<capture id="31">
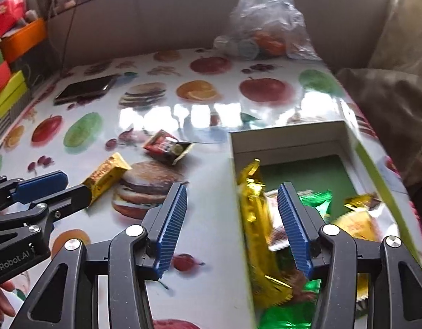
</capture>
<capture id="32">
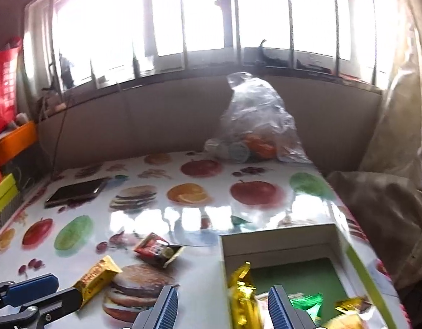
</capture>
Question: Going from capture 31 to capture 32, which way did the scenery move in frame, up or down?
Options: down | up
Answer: down

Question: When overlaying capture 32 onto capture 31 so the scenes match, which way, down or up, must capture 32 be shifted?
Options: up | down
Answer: up

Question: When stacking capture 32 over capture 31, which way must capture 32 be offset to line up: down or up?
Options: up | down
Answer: up

